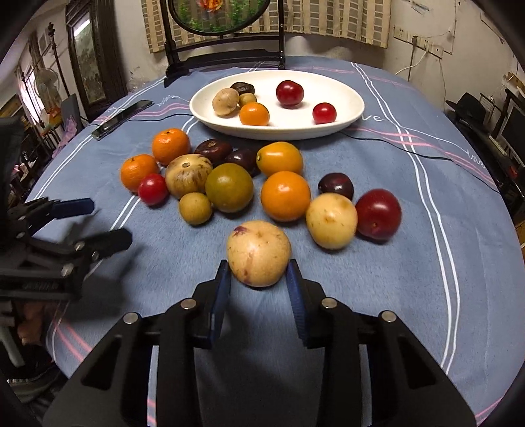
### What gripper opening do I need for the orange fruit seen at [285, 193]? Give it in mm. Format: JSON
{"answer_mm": 35}

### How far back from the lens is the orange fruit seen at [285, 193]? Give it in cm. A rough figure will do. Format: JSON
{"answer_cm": 14}

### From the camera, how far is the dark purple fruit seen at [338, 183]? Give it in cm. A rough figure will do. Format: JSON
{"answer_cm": 15}

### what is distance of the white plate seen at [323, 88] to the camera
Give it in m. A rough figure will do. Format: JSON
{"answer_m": 0.29}

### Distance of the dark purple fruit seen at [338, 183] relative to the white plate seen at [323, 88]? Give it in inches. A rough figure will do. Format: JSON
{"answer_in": 10}

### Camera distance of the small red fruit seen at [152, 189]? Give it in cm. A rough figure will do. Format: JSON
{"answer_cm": 16}

